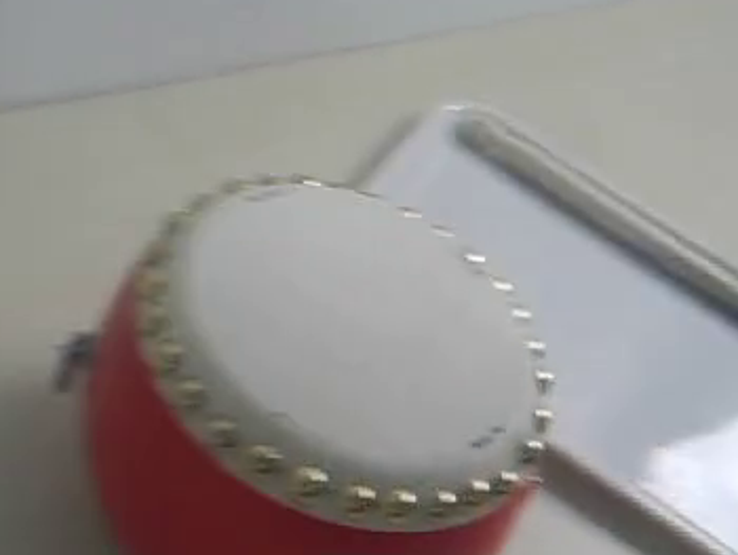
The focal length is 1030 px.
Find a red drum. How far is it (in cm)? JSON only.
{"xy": [317, 389], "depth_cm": 27.6}
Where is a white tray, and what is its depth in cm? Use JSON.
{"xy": [711, 404], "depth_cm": 50.2}
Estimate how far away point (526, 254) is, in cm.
52.6
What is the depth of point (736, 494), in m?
0.467
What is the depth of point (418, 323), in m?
0.304
